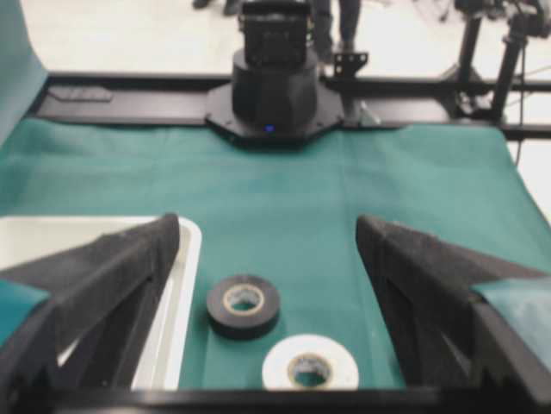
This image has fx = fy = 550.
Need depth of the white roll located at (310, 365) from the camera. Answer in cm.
about 45.0cm
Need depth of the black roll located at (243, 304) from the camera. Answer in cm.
about 51.8cm
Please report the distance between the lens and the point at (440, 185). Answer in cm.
about 69.4cm
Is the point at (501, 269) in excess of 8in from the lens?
no
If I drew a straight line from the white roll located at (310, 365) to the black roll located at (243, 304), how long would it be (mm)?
about 97mm
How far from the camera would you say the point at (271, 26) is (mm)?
about 727mm
